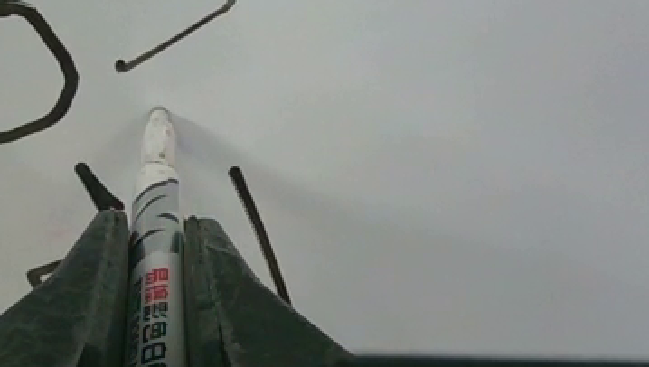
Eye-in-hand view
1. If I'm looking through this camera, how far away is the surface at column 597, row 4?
The camera is 7.7 in from the surface at column 597, row 4.
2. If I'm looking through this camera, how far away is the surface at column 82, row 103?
The camera is 7.0 in from the surface at column 82, row 103.
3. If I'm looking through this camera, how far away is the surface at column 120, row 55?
The camera is 6.8 in from the surface at column 120, row 55.
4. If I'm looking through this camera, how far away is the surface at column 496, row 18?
The camera is 7.5 in from the surface at column 496, row 18.
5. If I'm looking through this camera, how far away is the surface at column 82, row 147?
The camera is 7.2 in from the surface at column 82, row 147.
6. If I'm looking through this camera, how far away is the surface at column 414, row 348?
The camera is 9.6 in from the surface at column 414, row 348.
